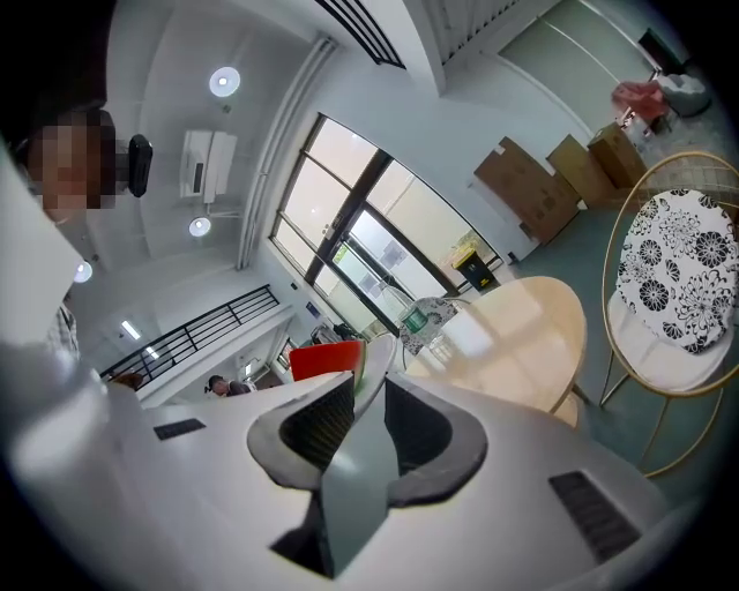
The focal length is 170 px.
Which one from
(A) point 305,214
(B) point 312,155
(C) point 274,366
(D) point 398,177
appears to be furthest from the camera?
(C) point 274,366

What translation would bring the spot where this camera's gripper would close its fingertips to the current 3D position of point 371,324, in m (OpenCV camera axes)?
(0.052, 0.780, 3.948)

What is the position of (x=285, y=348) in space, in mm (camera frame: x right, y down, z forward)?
(-3284, 2305, 6314)

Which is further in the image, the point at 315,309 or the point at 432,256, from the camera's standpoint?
the point at 315,309

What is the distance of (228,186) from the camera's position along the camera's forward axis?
10.636 feet

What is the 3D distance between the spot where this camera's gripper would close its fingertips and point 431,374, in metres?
0.458

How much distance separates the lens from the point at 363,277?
3636mm

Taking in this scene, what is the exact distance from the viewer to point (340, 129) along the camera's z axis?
2.569 meters

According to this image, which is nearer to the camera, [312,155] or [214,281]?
[312,155]

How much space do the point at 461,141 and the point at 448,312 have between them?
2279 mm

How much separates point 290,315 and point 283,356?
3.155m

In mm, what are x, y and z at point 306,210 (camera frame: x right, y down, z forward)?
(-1423, -1793, 3653)

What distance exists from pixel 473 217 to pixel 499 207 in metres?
0.361

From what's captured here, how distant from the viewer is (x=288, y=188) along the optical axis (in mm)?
3591

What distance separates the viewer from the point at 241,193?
3719 millimetres

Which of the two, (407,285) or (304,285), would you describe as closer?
(407,285)

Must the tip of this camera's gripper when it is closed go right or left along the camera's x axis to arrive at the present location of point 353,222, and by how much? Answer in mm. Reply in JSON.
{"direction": "left", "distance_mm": 289}

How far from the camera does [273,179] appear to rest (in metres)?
3.270

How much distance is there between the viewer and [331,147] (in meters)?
2.796

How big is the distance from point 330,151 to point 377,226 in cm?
179.1

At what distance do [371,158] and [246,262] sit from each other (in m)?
4.618

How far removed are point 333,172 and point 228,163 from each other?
2.211m

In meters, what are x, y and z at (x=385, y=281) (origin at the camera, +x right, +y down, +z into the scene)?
(0.311, -0.167, 3.423)

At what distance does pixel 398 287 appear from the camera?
3.343 metres

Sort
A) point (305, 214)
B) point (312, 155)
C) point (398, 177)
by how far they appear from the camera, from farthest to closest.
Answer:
point (305, 214) > point (312, 155) > point (398, 177)

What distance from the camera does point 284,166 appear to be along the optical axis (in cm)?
308.2

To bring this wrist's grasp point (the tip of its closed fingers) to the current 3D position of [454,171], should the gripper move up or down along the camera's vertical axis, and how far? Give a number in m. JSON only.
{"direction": "up", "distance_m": 1.608}
